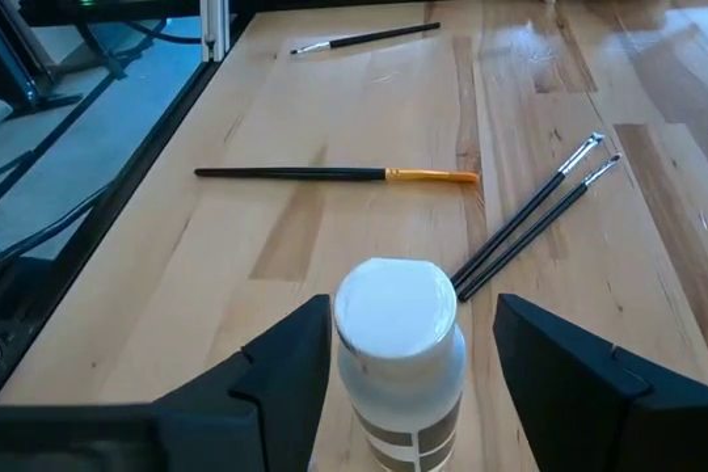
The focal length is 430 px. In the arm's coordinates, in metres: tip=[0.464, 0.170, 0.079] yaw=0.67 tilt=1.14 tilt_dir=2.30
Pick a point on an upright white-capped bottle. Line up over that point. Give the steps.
Upright white-capped bottle: at (395, 348)
Where the gripper would land: (420, 307)
Offset right in the picture ≈ -0.006 m
Offset up in the picture ≈ -0.019 m
Picture right, in the arm's axes = (cos(yaw), sin(yaw)) = (cos(0.67), sin(0.67)) = (0.784, 0.621)
Picture up, in the arm's axes = (-sin(yaw), cos(yaw)) = (-0.621, 0.784)
Move = offset right × picture right + offset up × picture up = -0.006 × (0.784, 0.621) + (-0.019) × (-0.621, 0.784) = (0.007, -0.019) m
Goal = tip + move = (0.464, 0.170) + (0.007, -0.019) = (0.471, 0.151) m
Length of the move = √(0.007² + (-0.019)²) = 0.02025 m
Lined up to begin with (within 0.02 m)? 0.02025 ≥ 0.02, so no
